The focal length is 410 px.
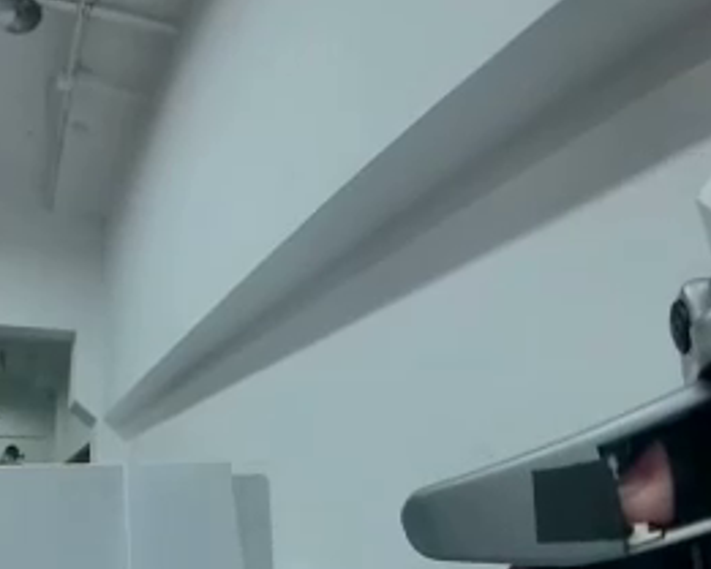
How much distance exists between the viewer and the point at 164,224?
1.548 m

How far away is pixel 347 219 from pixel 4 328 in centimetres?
247.5

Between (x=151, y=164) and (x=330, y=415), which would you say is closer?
(x=330, y=415)

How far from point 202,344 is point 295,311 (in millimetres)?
431

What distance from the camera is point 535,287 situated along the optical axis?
0.645 meters

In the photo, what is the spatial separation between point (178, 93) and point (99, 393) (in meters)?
1.834

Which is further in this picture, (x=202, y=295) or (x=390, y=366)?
(x=202, y=295)

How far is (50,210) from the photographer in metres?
2.512

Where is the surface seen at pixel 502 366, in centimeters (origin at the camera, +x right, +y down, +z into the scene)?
(22.6, 11.4, 65.0)

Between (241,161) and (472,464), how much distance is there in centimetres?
90.5

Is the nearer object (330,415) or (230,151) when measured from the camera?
(330,415)

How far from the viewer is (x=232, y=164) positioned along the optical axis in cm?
114.2

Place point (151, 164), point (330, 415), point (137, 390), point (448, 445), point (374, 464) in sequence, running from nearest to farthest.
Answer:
1. point (448, 445)
2. point (374, 464)
3. point (330, 415)
4. point (137, 390)
5. point (151, 164)

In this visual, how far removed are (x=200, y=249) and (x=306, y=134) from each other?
537 mm

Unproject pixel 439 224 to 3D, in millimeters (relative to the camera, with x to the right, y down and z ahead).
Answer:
(150, -107, 797)

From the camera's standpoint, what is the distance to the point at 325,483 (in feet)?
2.790

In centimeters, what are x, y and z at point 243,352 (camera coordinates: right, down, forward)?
(-33.1, 20.0, 122.0)

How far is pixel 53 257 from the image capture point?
7.831 ft

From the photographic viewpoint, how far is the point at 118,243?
88.43 inches

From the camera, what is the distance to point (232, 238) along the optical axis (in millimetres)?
1058

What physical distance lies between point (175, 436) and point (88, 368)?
3.886 ft

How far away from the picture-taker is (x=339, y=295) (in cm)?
96.0

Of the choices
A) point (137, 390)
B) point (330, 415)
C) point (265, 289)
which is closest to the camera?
point (330, 415)
